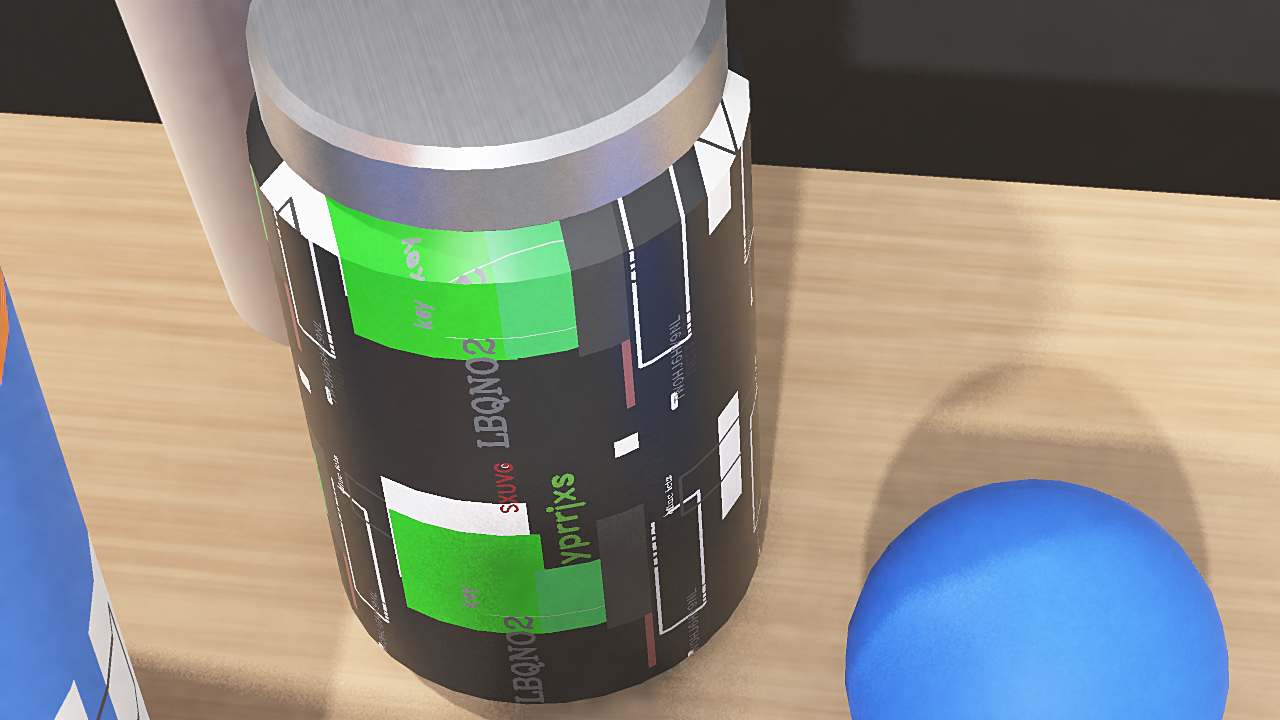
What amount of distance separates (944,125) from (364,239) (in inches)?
14.95

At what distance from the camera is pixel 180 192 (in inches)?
20.02

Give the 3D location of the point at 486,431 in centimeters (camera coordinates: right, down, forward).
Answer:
(-2.2, 1.0, 36.3)

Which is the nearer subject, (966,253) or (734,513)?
(734,513)

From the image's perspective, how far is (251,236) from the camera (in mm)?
453

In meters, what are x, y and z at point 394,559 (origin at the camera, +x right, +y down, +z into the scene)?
(-0.038, 0.031, 0.394)

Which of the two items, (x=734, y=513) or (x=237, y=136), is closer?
(x=734, y=513)

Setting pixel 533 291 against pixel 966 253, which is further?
pixel 966 253

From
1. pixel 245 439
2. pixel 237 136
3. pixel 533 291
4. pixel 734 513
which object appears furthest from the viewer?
pixel 245 439

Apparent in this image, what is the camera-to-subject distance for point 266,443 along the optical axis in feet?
1.512

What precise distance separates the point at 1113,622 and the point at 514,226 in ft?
0.330

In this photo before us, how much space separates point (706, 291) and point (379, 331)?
0.047 meters

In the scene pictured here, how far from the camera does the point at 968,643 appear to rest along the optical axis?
0.358 meters

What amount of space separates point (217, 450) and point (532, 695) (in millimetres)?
87

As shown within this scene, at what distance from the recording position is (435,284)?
1.124 ft

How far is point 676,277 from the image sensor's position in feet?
1.164

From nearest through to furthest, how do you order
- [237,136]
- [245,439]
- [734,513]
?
1. [734,513]
2. [237,136]
3. [245,439]

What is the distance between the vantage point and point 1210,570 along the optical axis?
0.429 m

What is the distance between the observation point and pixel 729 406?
387 millimetres

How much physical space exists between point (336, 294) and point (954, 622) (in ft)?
0.322

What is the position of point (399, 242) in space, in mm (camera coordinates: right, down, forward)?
(-32, -16, 343)

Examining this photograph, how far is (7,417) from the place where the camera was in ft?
0.854

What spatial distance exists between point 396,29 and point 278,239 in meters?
0.035
